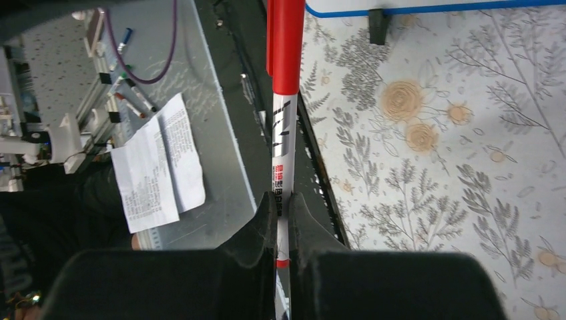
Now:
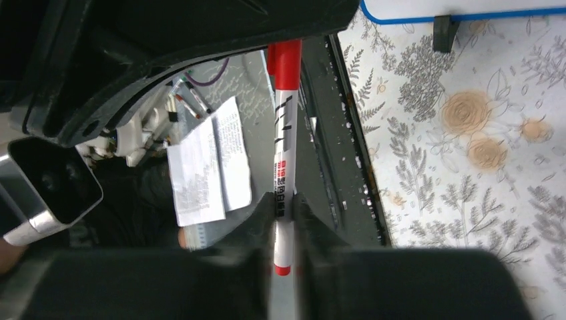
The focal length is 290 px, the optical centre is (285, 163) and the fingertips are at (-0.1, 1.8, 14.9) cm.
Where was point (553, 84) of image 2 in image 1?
[471, 72]
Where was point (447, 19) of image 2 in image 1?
[380, 13]
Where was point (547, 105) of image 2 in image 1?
[468, 91]
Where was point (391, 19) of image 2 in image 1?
[330, 12]
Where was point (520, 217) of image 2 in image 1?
[452, 193]
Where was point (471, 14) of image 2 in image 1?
[400, 8]
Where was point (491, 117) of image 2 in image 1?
[423, 103]
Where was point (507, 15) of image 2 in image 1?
[430, 9]
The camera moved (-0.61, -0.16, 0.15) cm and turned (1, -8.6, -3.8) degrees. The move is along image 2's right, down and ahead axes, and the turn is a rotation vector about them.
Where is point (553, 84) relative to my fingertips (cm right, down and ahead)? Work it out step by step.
In image 1: (471, 72)
Lens distortion: small
Without the rotation = (471, 72) rotated by (-1, 8.6, 3.8) degrees = (545, 82)
Shift in x = 545 - 553 = -8 px, too small to triangulate
Estimated depth ≈ 22.1 cm
Right of the camera ≈ 20.7 cm
Down from the camera ≈ -6.1 cm
Offset = (right, down, depth) - fingertips = (20.7, -6.1, 22.1) - (-0.1, 1.8, 14.9) = (20.8, -7.9, 7.2) cm
Is that point where the fingertips would close? no
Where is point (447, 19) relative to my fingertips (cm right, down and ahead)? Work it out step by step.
In image 1: (380, 13)
Lens distortion: small
Without the rotation = (380, 13) rotated by (-1, 8.6, 3.8) degrees = (440, 18)
Shift in x = 440 - 447 = -7 px, too small to triangulate
Estimated depth ≈ 24.2 cm
Right of the camera ≈ 13.7 cm
Down from the camera ≈ -12.2 cm
Offset = (right, down, depth) - fingertips = (13.7, -12.2, 24.2) - (-0.1, 1.8, 14.9) = (13.8, -14.0, 9.3) cm
Is that point where the fingertips would close? no
